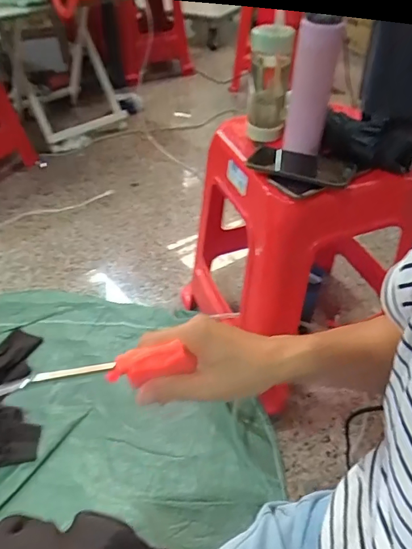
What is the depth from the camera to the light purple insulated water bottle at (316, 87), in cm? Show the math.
Opposite edges: (321, 23), (303, 154)
Actual size across the view ≈ 20.1 cm
Size in the image = √((321 − 303)² + (154 − 23)²) = 132 px
Focal length ≈ 440 px
Depth = focal length × actual size / size in the image = 440 × 20.1 / 132 = 67.0 cm
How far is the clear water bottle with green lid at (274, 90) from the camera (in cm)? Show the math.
Opposite edges: (273, 23), (268, 142)
Actual size across the view ≈ 19.6 cm
Size in the image = √((273 − 268)² + (142 − 23)²) = 119 px
Depth = focal length × actual size / size in the image = 440 × 19.6 / 119 = 72.5 cm
